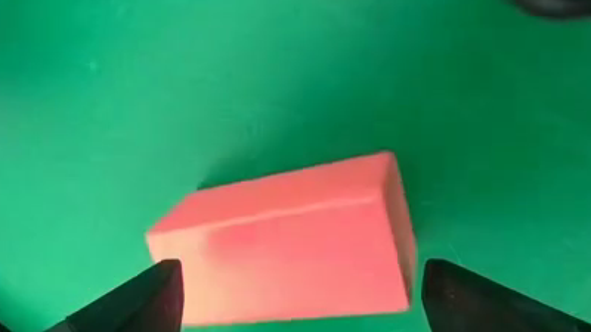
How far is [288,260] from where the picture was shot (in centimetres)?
10.9

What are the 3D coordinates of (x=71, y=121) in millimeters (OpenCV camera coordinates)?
(-72, -14, 150)

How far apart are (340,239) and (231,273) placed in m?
0.029

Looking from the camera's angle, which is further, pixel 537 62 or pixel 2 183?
pixel 2 183

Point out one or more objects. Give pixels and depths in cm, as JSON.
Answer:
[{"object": "pink block", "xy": [293, 245], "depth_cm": 10.8}]

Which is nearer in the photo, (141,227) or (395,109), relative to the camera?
(395,109)

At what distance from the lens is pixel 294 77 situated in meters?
0.129

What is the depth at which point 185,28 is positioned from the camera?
13.1cm

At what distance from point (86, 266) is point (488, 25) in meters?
0.149

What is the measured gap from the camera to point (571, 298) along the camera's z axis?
0.432ft

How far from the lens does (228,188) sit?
0.460 ft

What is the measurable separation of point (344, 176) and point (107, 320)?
66mm

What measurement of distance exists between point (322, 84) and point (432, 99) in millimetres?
28

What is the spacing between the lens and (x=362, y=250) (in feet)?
0.340

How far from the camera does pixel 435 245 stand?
5.34 inches

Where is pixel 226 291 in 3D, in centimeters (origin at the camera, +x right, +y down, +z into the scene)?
(-1.7, 3.1, 11.6)

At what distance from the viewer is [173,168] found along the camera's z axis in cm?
14.7

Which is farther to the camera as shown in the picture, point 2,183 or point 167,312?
point 2,183
